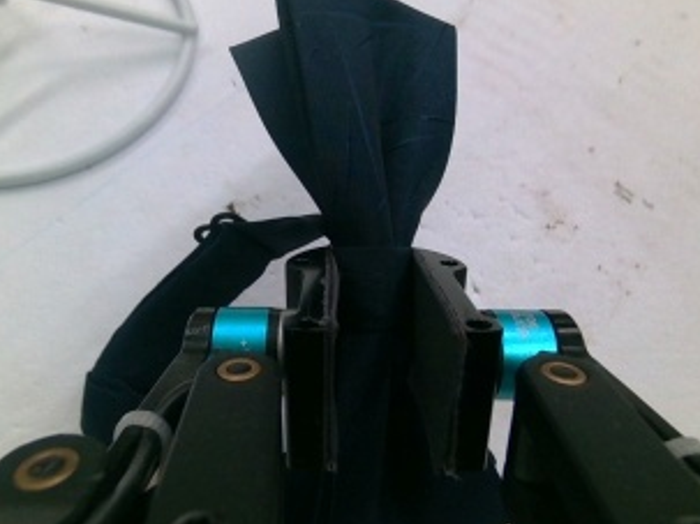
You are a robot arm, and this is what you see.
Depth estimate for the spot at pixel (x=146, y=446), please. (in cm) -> roughly 5.9 cm
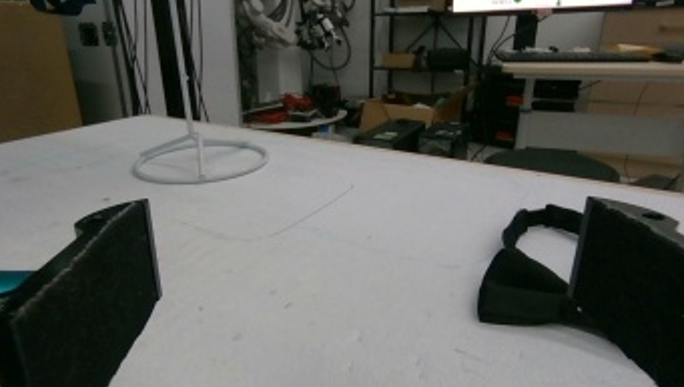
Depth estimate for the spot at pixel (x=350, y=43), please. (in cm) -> roughly 330.7 cm
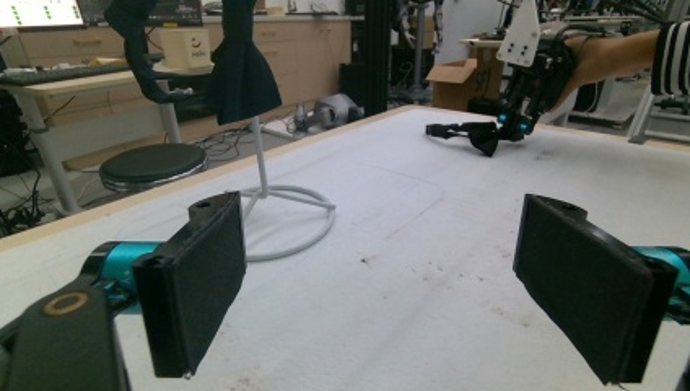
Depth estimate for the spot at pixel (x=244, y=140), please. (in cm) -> roughly 261.5 cm
